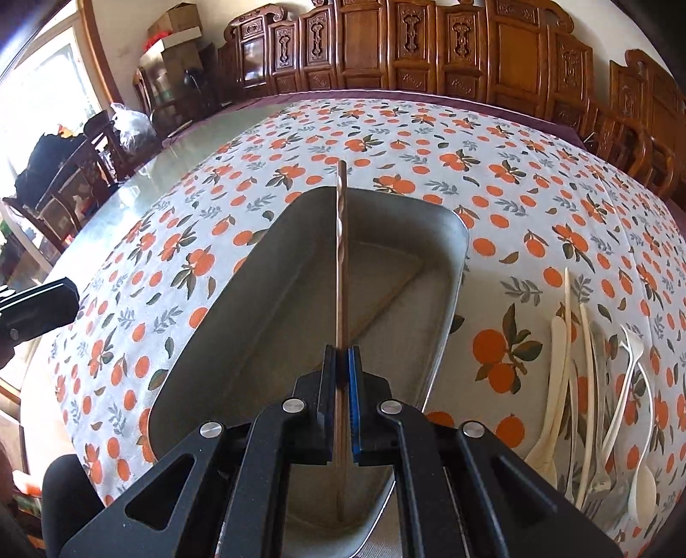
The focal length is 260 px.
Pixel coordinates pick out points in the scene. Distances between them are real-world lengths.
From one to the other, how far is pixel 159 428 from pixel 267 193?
0.27m

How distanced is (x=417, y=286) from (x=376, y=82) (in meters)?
1.23

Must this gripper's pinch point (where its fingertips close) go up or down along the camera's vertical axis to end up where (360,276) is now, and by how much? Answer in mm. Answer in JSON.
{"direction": "up", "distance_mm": 46}

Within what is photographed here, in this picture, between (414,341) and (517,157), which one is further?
(517,157)

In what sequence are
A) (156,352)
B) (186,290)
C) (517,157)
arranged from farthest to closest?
(517,157), (186,290), (156,352)

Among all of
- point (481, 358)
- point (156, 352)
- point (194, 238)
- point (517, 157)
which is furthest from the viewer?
point (517, 157)

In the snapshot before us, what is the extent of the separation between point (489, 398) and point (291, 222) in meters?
0.18

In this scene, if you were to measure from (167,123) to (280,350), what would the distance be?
174.9 centimetres

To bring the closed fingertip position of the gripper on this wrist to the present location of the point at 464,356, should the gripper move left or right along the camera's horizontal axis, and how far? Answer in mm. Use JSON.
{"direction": "right", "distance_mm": 79}

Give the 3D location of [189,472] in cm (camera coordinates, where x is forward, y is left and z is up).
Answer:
(5.2, 4.3, -5.1)

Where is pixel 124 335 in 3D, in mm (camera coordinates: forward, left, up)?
(205, 229, -48)

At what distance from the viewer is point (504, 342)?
0.15 meters

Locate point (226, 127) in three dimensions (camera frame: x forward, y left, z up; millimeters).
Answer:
(547, 300, 421)

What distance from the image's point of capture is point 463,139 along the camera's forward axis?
329 millimetres

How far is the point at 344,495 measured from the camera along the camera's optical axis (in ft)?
0.38

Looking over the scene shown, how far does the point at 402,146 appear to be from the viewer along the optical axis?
326 mm

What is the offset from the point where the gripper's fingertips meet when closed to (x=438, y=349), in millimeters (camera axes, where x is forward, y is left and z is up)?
(28, -60, -1)

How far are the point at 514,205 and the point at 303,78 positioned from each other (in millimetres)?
1396

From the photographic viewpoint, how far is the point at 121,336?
0.20m

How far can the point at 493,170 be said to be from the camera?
0.894 feet

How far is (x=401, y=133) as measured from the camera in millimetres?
353

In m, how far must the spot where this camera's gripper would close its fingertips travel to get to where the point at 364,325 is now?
0.05

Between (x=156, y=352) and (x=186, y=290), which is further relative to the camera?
(x=186, y=290)

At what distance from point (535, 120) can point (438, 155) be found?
33.49 inches

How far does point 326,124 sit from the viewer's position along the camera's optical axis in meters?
0.41

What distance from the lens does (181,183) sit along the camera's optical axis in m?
0.38
